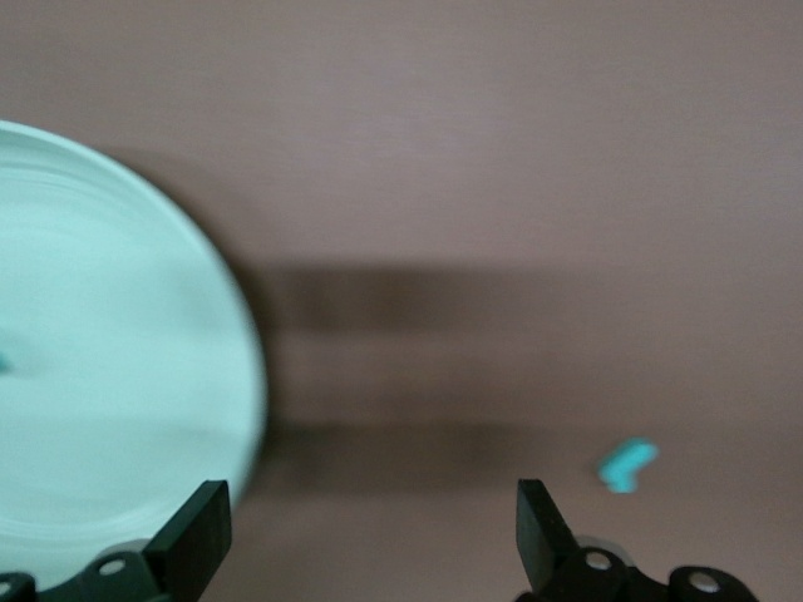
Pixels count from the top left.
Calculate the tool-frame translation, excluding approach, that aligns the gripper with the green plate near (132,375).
Go 10.8 centimeters to the left and 2.8 centimeters up.

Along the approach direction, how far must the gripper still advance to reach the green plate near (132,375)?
4.8 centimeters from the fingertips.

